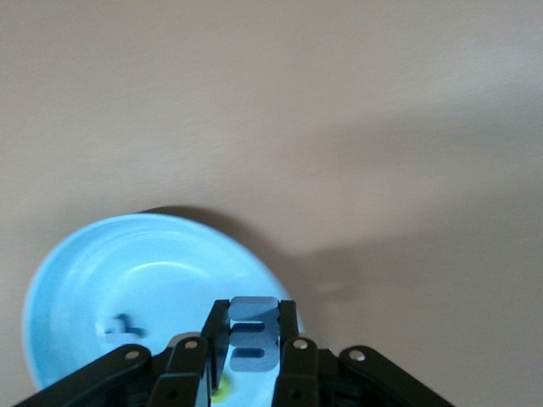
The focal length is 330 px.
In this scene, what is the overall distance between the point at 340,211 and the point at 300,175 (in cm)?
3.5

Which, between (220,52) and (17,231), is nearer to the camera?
(220,52)

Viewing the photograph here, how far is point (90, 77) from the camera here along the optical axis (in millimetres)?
222

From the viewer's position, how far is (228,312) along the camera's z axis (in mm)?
149

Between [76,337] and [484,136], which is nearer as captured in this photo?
[484,136]

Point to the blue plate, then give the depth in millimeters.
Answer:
(128, 264), 235 millimeters

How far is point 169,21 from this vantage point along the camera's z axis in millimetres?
210

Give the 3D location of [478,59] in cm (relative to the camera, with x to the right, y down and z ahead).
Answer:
(12.0, -8.6, 19.1)

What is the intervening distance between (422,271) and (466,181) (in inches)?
2.52

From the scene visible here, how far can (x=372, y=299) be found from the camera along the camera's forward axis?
223 millimetres

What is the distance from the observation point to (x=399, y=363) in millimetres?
228

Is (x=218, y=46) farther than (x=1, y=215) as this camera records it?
No

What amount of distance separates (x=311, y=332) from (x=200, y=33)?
0.703 ft

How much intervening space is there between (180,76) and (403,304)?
0.21 meters

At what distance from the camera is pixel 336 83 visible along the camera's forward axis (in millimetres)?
203

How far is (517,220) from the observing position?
0.20m

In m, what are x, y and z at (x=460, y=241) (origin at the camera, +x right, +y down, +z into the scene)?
(0.119, 0.022, 0.209)

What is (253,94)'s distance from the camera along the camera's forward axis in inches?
8.28
